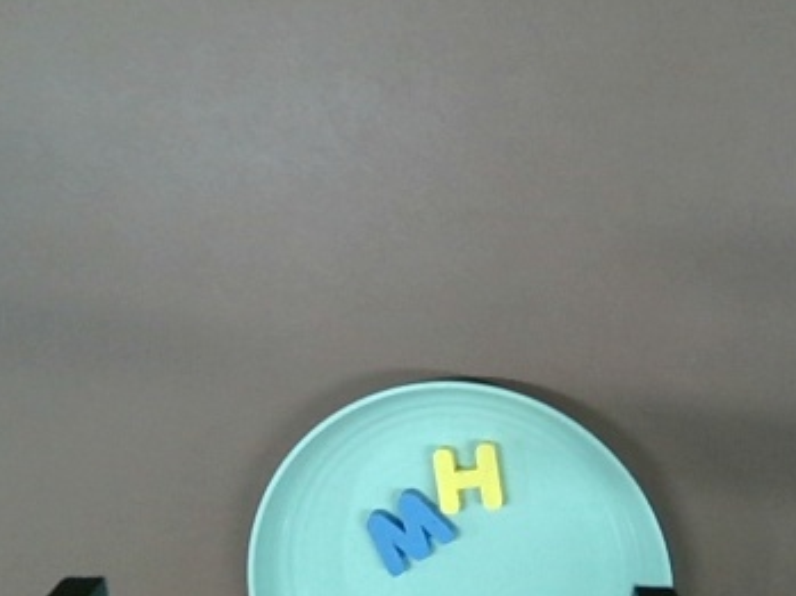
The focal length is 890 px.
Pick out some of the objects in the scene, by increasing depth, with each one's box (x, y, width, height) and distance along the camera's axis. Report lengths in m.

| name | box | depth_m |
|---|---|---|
| yellow letter H | [433, 443, 71, 71] | 0.420 |
| blue letter M | [367, 489, 89, 86] | 0.428 |

